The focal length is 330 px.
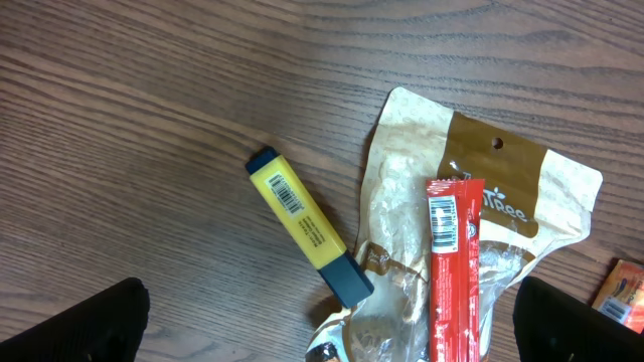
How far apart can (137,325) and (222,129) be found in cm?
14.7

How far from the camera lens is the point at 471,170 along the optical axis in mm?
202

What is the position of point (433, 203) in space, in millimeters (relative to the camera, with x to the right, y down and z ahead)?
(63, 12, 187)

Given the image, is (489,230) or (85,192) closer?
(489,230)

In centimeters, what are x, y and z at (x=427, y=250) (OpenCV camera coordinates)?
(6.3, 4.2, 19.8)

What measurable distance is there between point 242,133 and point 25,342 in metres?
0.167

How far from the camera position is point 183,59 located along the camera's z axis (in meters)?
0.205

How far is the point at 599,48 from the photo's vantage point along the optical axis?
0.209m

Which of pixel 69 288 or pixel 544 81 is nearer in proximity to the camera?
pixel 544 81

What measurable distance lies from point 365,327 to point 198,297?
0.122m

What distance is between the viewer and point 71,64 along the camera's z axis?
204 millimetres

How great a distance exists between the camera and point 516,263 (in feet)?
0.664

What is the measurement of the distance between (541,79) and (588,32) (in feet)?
0.129

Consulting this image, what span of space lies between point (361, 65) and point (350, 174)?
7.1 cm

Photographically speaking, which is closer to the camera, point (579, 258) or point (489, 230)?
point (489, 230)

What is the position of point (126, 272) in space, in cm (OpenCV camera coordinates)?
(-14.1, 6.5, 23.3)

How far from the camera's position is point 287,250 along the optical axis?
0.232 meters

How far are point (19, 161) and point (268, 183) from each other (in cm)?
16.8

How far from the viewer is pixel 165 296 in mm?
237

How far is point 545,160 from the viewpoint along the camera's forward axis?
0.217 meters

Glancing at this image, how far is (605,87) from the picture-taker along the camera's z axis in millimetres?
214
